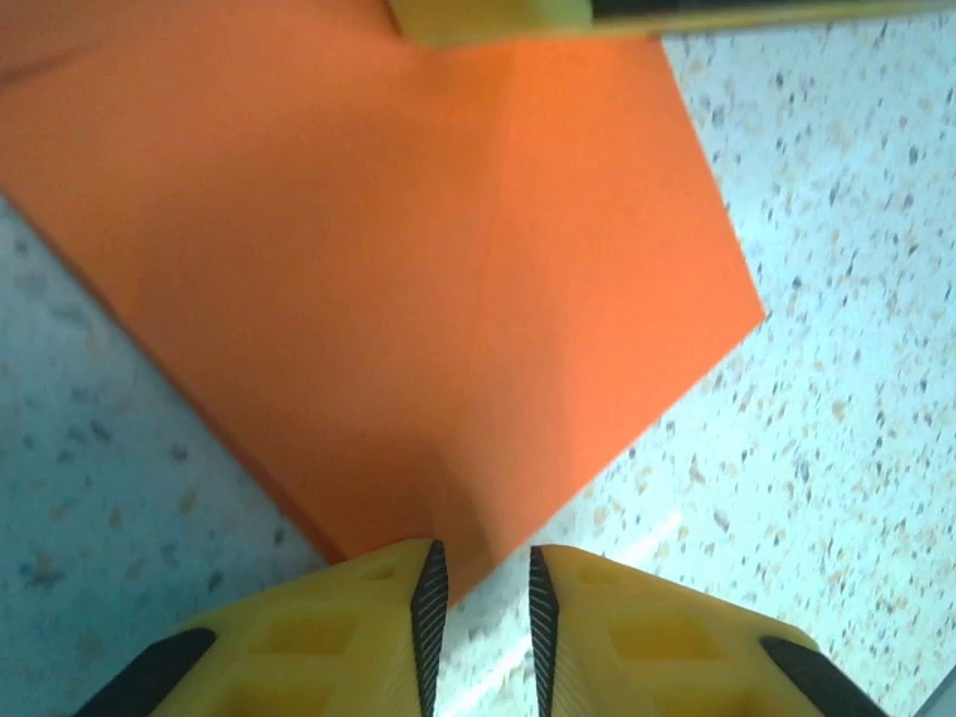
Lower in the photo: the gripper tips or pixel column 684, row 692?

Pixel column 684, row 692

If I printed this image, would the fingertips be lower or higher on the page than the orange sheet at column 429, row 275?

Lower

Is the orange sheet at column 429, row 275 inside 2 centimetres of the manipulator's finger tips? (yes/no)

No

